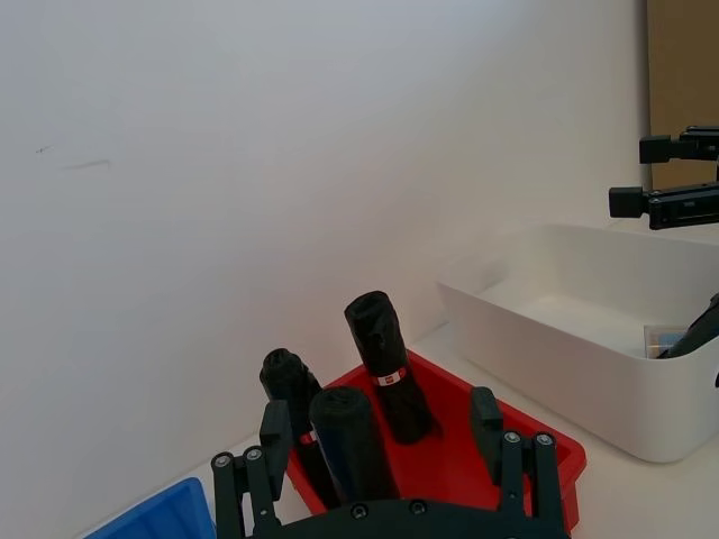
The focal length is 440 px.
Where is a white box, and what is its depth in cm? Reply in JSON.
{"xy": [551, 309], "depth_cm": 59.9}
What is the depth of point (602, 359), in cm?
33.8
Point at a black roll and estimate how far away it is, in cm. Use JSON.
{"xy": [371, 314], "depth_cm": 39.4}
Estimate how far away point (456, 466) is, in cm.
41.2
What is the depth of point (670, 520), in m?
0.317
